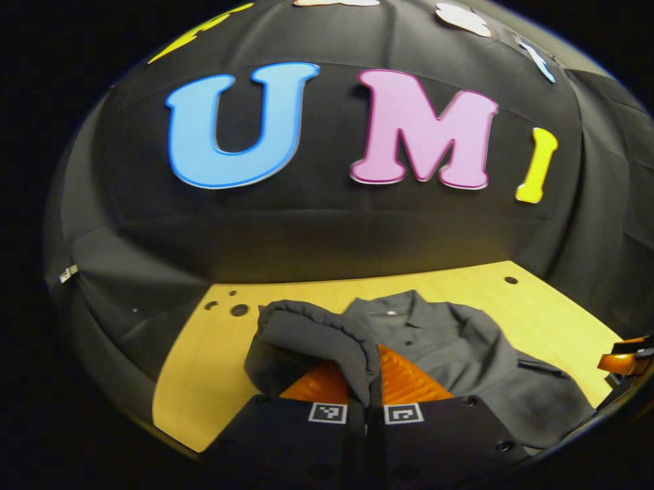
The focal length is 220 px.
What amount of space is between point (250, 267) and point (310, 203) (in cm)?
27.3

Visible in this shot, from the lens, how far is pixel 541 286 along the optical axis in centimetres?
46.1

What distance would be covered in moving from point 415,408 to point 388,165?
17.98 inches

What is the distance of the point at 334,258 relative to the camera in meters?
0.571

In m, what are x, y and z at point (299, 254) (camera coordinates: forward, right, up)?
(0.561, -0.072, -0.027)

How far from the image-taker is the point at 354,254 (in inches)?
22.22

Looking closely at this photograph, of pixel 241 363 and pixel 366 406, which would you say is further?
pixel 241 363

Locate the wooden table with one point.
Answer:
(558,313)

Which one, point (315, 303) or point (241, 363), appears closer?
point (241, 363)

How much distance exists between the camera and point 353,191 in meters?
0.457

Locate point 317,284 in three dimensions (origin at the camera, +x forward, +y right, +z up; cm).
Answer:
(63.3, -2.9, -13.0)

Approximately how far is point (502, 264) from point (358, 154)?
68.9cm

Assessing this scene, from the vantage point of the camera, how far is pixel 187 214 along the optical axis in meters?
0.456

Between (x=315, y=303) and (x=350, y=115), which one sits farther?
(x=315, y=303)

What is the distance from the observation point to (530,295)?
0.440 metres

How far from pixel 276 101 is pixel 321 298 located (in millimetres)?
544

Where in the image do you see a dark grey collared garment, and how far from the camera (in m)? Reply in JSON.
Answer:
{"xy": [449, 333], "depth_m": 0.385}

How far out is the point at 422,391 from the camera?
0.233 feet

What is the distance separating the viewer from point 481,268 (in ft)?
2.031
